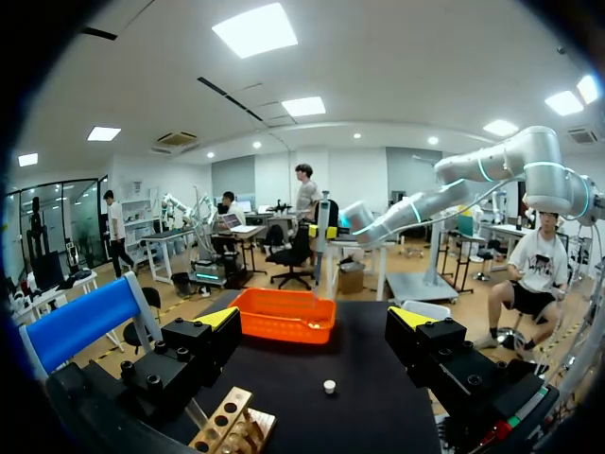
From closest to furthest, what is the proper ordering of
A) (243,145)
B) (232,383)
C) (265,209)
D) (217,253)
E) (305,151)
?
(232,383) < (217,253) < (243,145) < (305,151) < (265,209)

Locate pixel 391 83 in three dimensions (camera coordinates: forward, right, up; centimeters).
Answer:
(185.7, 101.6, 194.2)

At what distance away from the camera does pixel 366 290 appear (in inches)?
93.45

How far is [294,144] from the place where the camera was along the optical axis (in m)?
4.64

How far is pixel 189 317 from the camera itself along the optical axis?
1740 mm

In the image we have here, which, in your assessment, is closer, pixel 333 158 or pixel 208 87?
pixel 208 87

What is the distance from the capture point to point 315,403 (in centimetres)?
29.1

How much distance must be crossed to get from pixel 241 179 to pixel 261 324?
5887 mm

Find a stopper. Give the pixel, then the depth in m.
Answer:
[330, 384], 0.317 m

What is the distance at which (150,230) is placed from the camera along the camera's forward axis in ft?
12.20

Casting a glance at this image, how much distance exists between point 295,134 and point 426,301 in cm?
388.5

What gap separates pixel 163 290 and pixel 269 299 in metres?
2.68

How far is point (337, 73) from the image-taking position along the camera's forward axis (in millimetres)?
1750

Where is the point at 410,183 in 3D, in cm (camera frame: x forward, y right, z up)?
(483.7, 267.0, 143.9)

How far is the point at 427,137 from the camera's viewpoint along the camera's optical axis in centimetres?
358.0

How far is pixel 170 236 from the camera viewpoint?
248.0 cm

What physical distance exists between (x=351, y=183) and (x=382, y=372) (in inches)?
201.53

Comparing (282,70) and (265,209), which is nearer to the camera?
(282,70)
